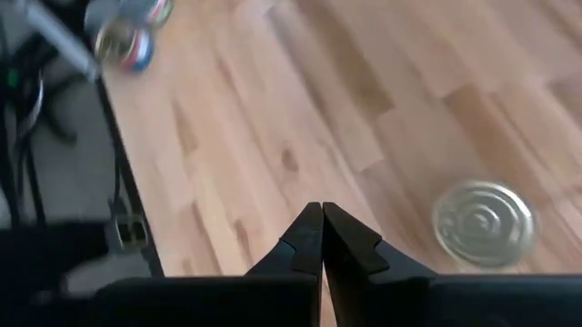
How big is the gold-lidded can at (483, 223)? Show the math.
Real size ≈ 9.1 cm
Edge pixels: (470, 264), (498, 183)
Size in the image = sqrt((498 - 470)^2 + (264 - 183)^2) = 86 px
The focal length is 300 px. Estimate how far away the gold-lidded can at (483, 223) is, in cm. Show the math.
Distance = focal length * real size / size in the image = 300 * 9.1 / 86 = 31.7 cm
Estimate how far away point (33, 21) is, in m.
0.50
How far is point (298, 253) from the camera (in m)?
0.07
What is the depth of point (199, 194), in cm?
43.3
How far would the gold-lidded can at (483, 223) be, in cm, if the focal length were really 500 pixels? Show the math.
Distance = focal length * real size / size in the image = 500 * 9.1 / 86 = 52.9 cm
